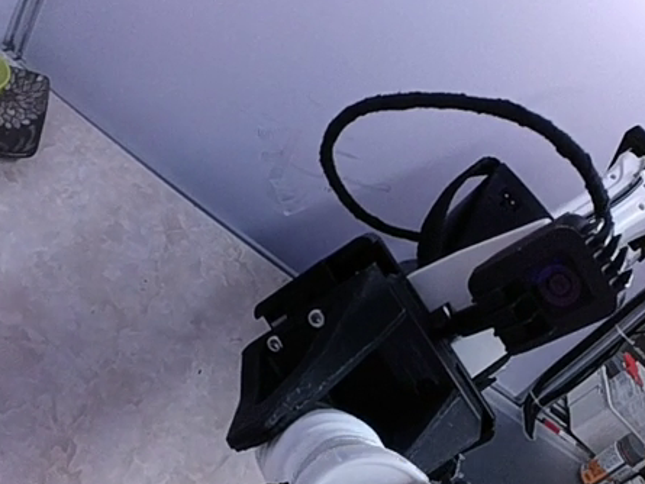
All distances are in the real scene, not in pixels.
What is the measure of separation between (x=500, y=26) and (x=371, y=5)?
15.8cm

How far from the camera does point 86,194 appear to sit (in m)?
0.549

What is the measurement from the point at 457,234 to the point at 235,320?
1.164ft

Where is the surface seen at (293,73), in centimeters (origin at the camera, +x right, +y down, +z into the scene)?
(-3.9, -21.9, 64.2)

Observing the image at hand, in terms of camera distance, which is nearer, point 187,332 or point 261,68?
point 187,332

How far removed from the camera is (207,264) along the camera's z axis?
0.592m

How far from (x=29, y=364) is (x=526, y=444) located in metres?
0.664

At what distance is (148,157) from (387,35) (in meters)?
0.399

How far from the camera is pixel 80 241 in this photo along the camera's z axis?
1.633 ft

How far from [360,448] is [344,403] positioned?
104 millimetres

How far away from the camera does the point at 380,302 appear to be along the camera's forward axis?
0.569 ft

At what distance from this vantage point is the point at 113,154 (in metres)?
0.632

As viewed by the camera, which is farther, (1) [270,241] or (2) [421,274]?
(1) [270,241]

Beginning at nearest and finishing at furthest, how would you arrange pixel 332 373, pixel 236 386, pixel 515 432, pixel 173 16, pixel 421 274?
1. pixel 332 373
2. pixel 421 274
3. pixel 236 386
4. pixel 173 16
5. pixel 515 432

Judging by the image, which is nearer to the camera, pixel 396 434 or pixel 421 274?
pixel 396 434

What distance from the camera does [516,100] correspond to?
58.4cm

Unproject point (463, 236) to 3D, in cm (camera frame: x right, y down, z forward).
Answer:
(6.9, -0.3, 24.6)

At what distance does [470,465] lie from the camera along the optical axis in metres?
0.581

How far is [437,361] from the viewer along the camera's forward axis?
181 millimetres

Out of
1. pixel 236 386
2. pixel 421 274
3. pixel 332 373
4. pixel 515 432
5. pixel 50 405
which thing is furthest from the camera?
pixel 515 432

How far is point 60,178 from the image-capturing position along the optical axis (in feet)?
1.773

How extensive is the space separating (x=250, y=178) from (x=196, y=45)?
0.204m

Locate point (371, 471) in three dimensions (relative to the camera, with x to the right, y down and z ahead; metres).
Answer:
(0.009, 0.042, 0.087)
